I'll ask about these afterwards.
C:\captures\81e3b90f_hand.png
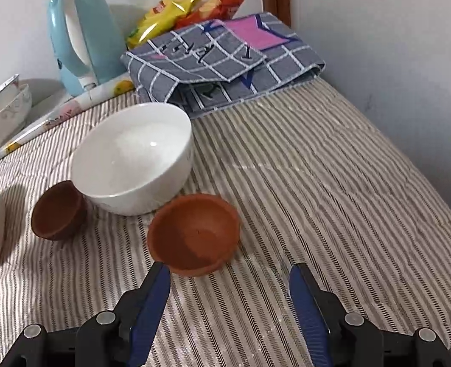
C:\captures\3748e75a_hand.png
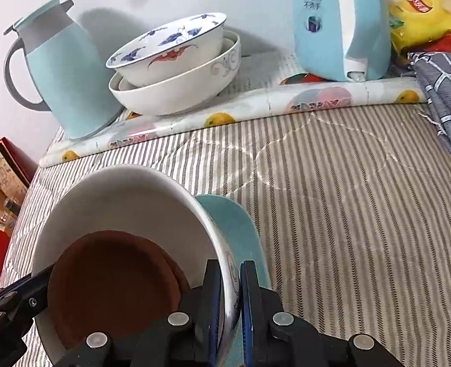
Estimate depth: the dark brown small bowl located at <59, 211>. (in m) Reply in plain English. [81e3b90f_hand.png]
The dark brown small bowl located at <59, 211> sits about 0.242 m away.
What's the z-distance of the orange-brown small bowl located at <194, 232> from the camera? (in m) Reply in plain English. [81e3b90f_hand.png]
About 0.214 m.
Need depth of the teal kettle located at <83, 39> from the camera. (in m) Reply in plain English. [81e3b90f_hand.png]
0.346 m from the camera.
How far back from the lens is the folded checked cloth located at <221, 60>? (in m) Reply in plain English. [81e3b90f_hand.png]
0.354 m.
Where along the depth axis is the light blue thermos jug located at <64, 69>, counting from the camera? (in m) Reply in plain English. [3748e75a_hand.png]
Maybe 0.308 m.
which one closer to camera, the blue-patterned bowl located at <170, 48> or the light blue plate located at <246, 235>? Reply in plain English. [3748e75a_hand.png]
I'd say the light blue plate.
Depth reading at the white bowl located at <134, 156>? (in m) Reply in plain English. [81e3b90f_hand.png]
Approximately 0.265 m.
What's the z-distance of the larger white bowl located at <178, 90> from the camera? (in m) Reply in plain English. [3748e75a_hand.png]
0.284 m or so.
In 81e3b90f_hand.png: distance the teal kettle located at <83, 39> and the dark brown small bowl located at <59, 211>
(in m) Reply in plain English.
Approximately 0.300 m.
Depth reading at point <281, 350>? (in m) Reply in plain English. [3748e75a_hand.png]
About 0.065 m.
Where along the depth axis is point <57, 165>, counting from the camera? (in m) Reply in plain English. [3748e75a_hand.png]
0.383 m from the camera.
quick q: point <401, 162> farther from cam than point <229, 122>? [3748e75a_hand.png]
Nope
